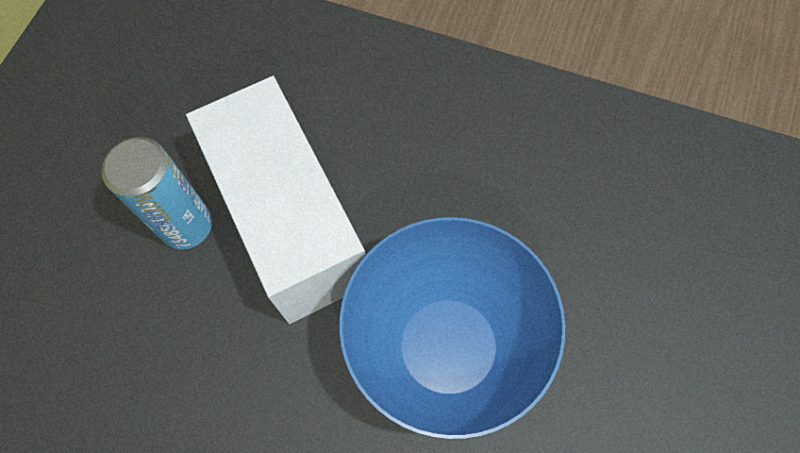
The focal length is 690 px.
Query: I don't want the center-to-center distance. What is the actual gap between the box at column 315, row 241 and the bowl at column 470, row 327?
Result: 0.5 cm.
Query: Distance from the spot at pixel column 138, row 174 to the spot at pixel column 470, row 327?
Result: 31.2 cm.
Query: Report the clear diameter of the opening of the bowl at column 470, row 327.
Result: 17.0 cm.
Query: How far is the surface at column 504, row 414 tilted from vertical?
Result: 18 deg.
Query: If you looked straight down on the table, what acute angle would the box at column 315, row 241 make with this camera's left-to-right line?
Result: 63 deg.
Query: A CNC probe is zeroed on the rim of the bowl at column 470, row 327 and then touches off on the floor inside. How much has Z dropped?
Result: 9.1 cm.
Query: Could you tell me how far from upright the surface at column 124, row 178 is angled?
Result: 90 deg.
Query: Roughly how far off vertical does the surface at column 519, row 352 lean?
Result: 37 deg.
